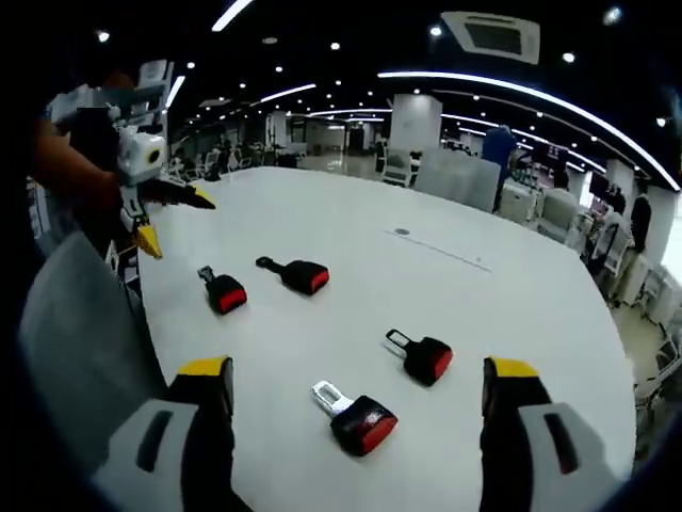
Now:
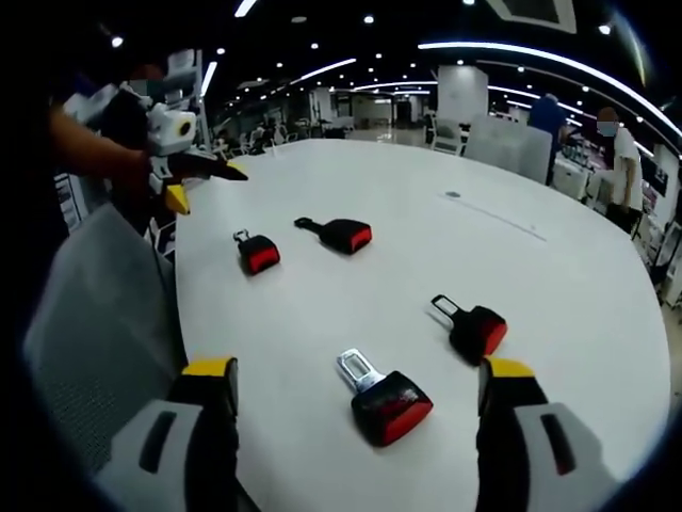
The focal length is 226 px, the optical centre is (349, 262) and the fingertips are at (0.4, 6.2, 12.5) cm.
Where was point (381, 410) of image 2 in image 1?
[356, 428]
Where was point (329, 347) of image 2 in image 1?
[302, 381]
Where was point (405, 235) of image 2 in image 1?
[359, 273]
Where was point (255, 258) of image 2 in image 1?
[223, 298]
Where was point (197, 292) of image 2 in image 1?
[169, 331]
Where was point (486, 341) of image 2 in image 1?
[435, 367]
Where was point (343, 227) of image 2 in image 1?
[303, 269]
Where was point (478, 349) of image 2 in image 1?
[430, 373]
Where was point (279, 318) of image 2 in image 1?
[252, 357]
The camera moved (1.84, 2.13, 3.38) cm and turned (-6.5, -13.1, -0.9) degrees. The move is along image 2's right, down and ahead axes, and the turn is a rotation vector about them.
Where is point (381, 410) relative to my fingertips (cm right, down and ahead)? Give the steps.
Match in image 1: (356, 428)
Lens distortion: too large to triangulate
Depth ~ 12.7 cm
Right of the camera ~ 2.2 cm
Down from the camera ~ 10.0 cm
From the fingertips = (right, down, depth) - fingertips = (2.2, 10.0, 12.7) - (0.4, 6.2, 12.5) = (1.8, 3.8, 0.2) cm
Between the fingers? no
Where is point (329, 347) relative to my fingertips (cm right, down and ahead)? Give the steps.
Match in image 1: (302, 381)
Lens distortion: too large to triangulate
Depth ~ 20.4 cm
Right of the camera ~ -1.8 cm
Down from the camera ~ 8.1 cm
From the fingertips = (right, down, depth) - fingertips = (-1.8, 8.1, 20.4) - (0.4, 6.2, 12.5) = (-2.2, 1.9, 7.9) cm
Between the fingers? no
